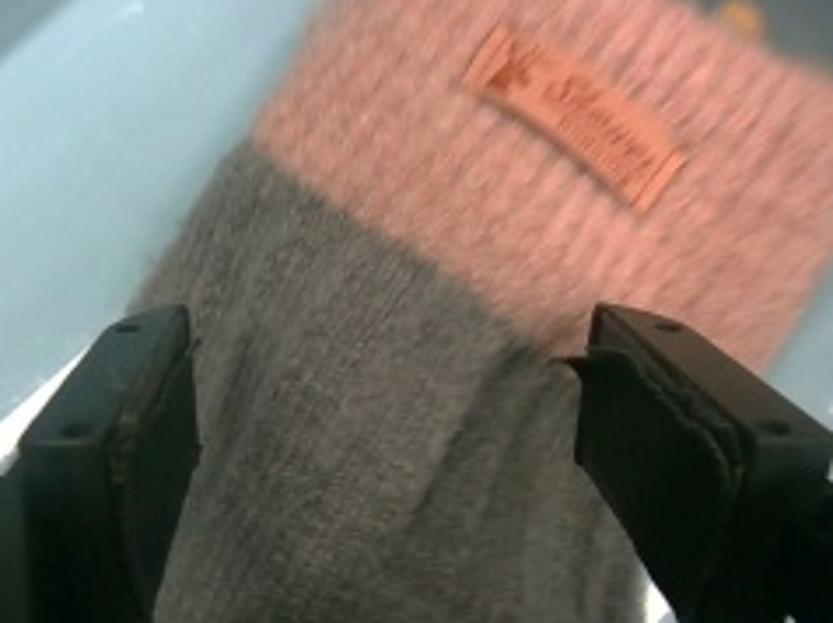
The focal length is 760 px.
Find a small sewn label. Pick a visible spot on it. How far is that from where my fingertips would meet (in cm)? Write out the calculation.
Where the fingertips would meet: pixel (373, 345), depth: about 10.8 cm
Small sewn label: pixel (526, 75), depth: about 13.0 cm
Forward = object depth - fingertip depth = 13.0 - 10.8 = 2.2 cm
Right of the fingertips: about 2.7 cm
Down from the fingertips: about -4.7 cm
Total distance = sqrt(forward^2 + right^2 + down^2) = sqrt(2.2^2 + 2.7^2 + (-4.7)^2) = 5.8 cm
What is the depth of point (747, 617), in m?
0.077
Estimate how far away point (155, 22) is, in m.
0.152
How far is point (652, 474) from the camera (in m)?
0.087
